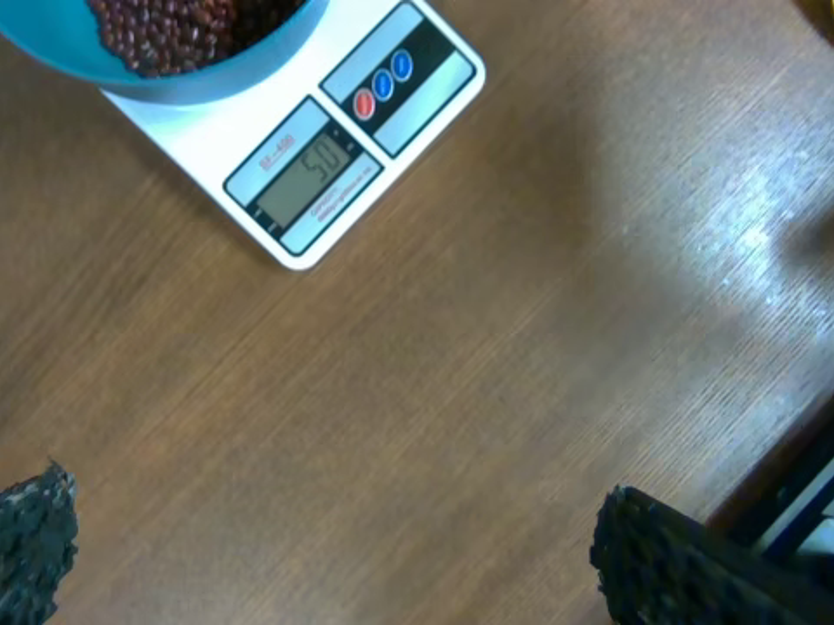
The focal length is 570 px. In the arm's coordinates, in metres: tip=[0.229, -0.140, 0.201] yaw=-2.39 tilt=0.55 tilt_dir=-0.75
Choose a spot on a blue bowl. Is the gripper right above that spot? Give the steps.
Blue bowl: at (49, 26)
Spot straight below the gripper: (360, 411)
Error right in the image: about -0.140 m
Error up in the image: about 0.176 m
Image right, in the arm's axes = (cos(yaw), sin(yaw)) = (cos(-2.39), sin(-2.39)) = (-0.731, -0.683)
Image up, in the arm's axes = (-sin(yaw), cos(yaw)) = (0.683, -0.731)
Move = error right * image right + error up * image up = -0.140 * (-0.731, -0.683) + 0.176 * (0.683, -0.731) = (0.223, -0.033) m
Target = tip + move = (0.229, -0.140) + (0.223, -0.033) = (0.452, -0.173) m
Length of the move = sqrt(0.223^2 + (-0.033)^2) = 0.225 m
Lined up (within 0.02 m)? 0.225 >= 0.02, so no
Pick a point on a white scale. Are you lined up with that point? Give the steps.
White scale: at (299, 148)
Spot straight below the gripper: (360, 411)
Error right in the image: about -0.032 m
Error up in the image: about 0.138 m
Image right, in the arm's axes = (cos(yaw), sin(yaw)) = (cos(-2.39), sin(-2.39)) = (-0.731, -0.683)
Image up, in the arm's axes = (-sin(yaw), cos(yaw)) = (0.683, -0.731)
Move = error right * image right + error up * image up = -0.032 * (-0.731, -0.683) + 0.138 * (0.683, -0.731) = (0.118, -0.079) m
Target = tip + move = (0.229, -0.140) + (0.118, -0.079) = (0.347, -0.219) m
Length of the move = sqrt(0.118^2 + (-0.079)^2) = 0.142 m
Lined up (within 0.02 m)? 0.142 >= 0.02, so no
